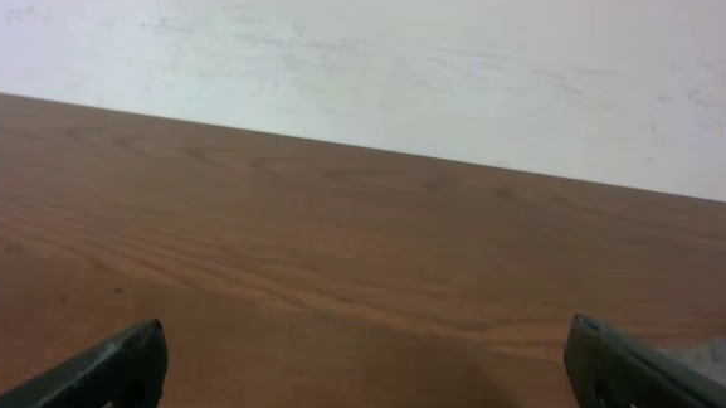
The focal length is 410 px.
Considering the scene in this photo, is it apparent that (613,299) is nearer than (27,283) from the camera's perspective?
No

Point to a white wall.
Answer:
(379, 52)

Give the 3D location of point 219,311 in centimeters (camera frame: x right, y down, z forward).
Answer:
(-11.2, 8.4, 32.0)

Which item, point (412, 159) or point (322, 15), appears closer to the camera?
point (322, 15)

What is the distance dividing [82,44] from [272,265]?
525 mm

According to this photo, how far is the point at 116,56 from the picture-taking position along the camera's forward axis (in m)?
0.618

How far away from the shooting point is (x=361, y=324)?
321 mm

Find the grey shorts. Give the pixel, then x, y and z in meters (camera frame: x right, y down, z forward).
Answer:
(716, 362), at (0.276, 0.123, 0.317)

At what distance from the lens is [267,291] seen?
1.126 feet

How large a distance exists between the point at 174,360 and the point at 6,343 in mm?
116

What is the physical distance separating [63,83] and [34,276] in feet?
1.555

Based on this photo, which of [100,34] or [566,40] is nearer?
[566,40]

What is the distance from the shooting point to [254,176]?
507mm

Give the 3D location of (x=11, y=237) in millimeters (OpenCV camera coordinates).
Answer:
(-322, 30, 371)

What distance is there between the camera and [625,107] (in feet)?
1.656

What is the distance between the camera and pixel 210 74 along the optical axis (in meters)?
0.602

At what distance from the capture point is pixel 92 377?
0.232 feet

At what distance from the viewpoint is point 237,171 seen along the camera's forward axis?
1.684 feet

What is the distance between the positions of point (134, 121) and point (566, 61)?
0.618 metres
